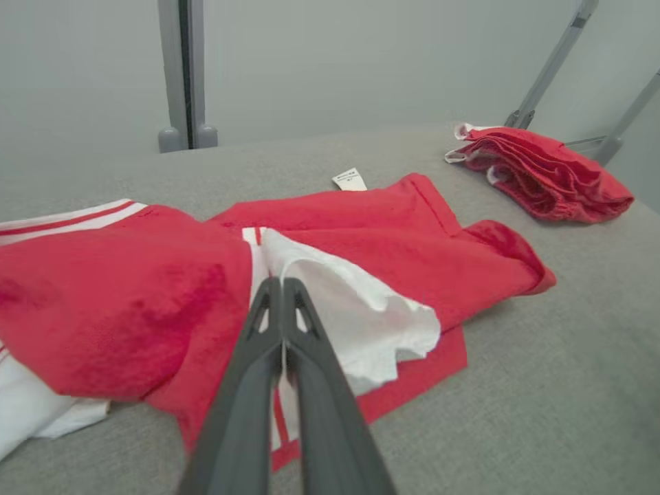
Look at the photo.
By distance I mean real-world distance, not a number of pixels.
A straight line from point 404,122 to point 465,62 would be 19.3 centimeters long.
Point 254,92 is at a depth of 65.1 centimeters.
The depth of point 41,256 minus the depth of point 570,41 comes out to -84.4 centimeters.
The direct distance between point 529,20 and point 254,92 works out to 72.2 centimeters.
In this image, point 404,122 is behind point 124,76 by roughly 40.4 centimeters.
